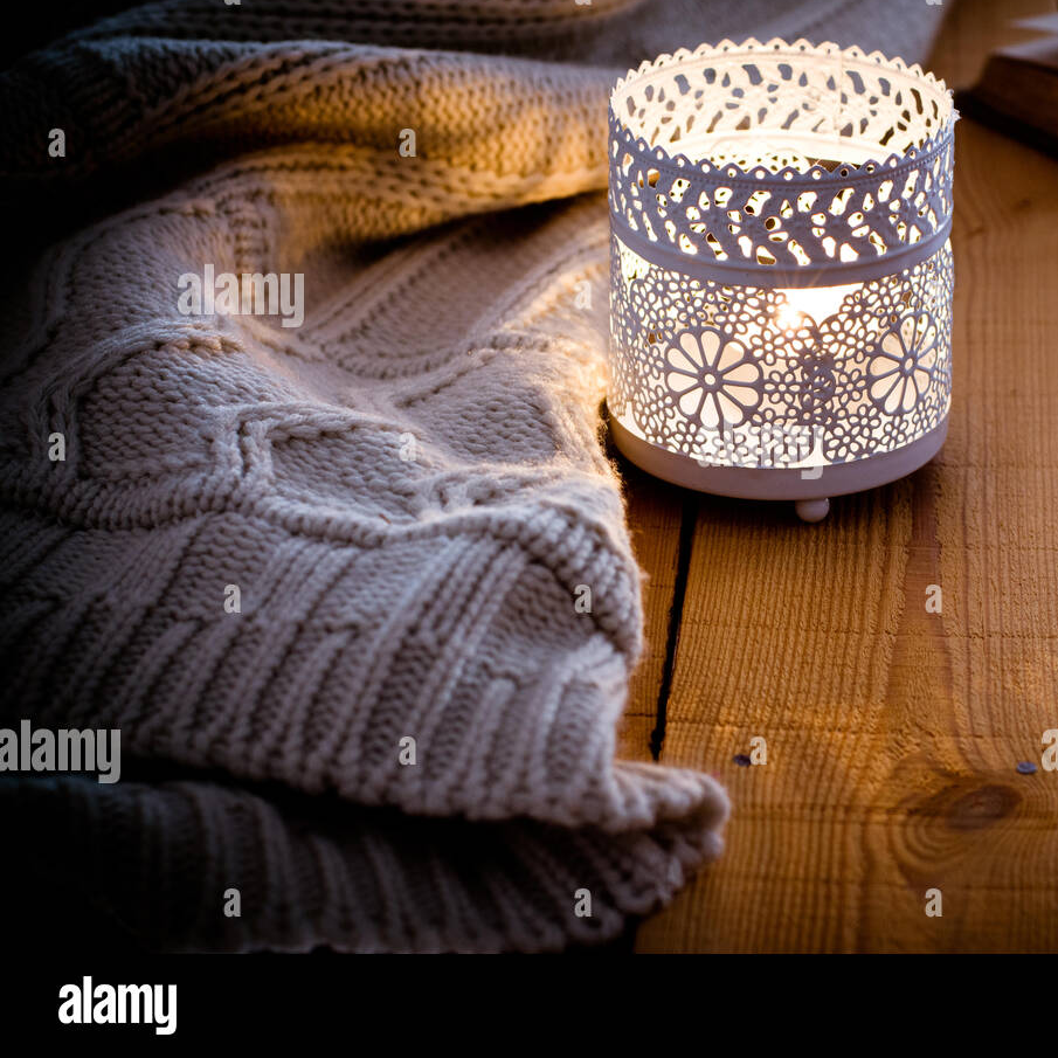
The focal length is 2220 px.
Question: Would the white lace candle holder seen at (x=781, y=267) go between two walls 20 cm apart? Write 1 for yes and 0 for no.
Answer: 1

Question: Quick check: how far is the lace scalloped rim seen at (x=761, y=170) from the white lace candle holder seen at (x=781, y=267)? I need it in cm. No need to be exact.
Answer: 2 cm

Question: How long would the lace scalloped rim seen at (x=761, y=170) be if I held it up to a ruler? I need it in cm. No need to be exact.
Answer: 8 cm

